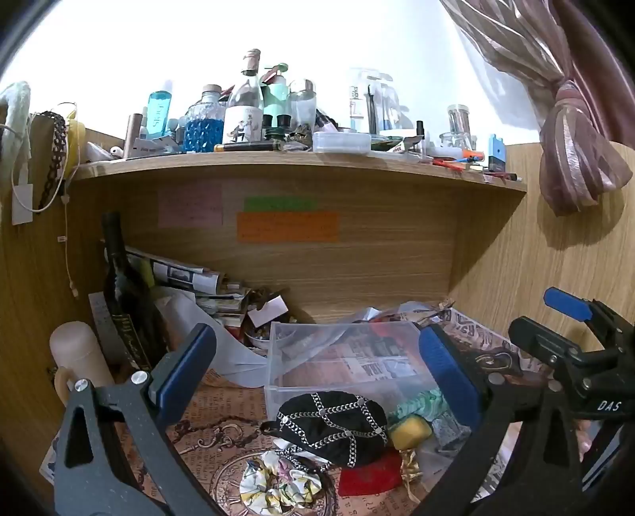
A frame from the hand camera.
Input: If the yellow sponge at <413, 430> and the dark wine bottle at <137, 319> traded places, would the yellow sponge then be on the left or right of the dark wine bottle at <137, 319> in the photo?
Output: left
Input: Pulling the yellow sponge to centre it in the picture: is the trailing edge its left or right side?
Output: right
Input: Reading the photo row by row from the bottom, which of the dark wine bottle at <137, 319> or the yellow sponge would you reach first?
Output: the yellow sponge
Input: Suppose the image is rotated so its left edge becomes the top edge. Would the orange note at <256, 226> be below or above the dark wine bottle at <137, 319>?
Output: below
Input: If a point cloud filter discards everything nearer than a cutoff distance, which of the yellow sponge or the orange note could survive while the other is cut?
Output: the orange note
